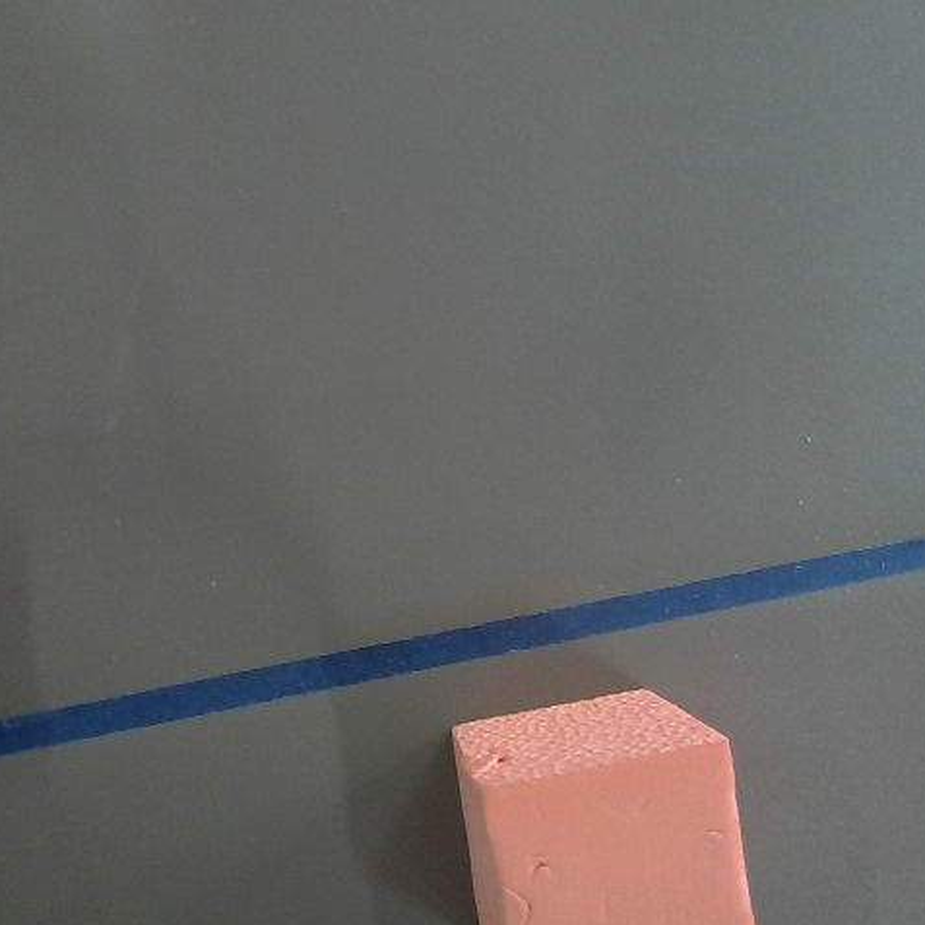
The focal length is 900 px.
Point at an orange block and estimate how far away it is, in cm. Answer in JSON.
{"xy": [600, 799], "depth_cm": 20.6}
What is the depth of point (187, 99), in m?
0.263
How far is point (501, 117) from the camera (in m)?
0.274
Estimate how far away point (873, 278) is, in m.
0.284
